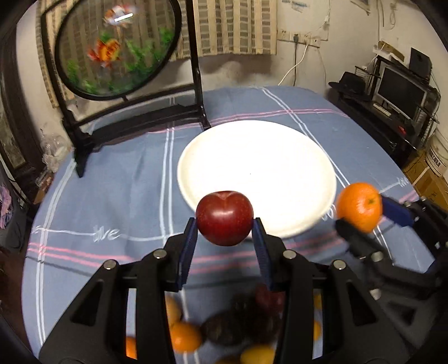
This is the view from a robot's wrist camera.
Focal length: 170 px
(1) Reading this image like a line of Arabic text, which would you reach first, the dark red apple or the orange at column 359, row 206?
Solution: The orange
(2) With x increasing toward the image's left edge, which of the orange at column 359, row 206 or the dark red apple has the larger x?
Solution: The dark red apple
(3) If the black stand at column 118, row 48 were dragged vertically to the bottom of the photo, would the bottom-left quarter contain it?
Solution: Yes
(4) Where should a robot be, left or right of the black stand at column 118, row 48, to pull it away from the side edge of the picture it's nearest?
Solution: Right
